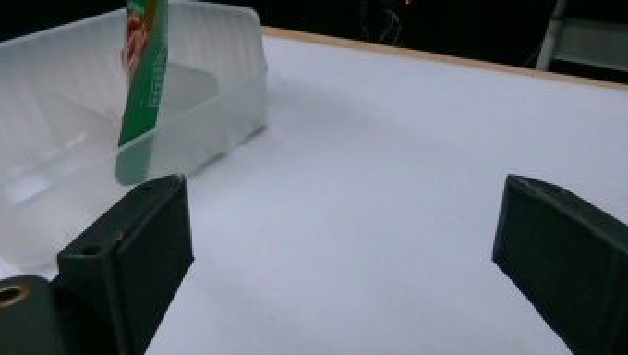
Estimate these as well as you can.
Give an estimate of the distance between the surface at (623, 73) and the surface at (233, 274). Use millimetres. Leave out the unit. 1730
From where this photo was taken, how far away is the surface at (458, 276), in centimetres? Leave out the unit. 21
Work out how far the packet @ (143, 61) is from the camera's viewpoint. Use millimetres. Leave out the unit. 215
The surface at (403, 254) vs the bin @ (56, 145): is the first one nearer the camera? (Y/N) Y
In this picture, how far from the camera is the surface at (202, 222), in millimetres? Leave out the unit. 256
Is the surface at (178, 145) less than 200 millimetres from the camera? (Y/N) N
